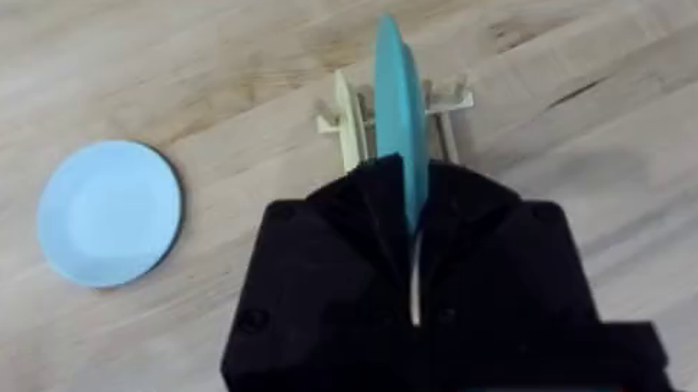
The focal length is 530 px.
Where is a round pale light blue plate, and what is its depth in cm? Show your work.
Location: (110, 204)
Endpoints: (38, 214), (181, 214)
Size in the image = 181 − 38 = 143 px
Real size ≈ 11.7 cm
Distance = focal length × real size / size in the image = 530 × 11.7 / 143 = 43.4 cm
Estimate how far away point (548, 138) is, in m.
0.429
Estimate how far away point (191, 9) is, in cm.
46.1
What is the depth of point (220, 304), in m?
0.410
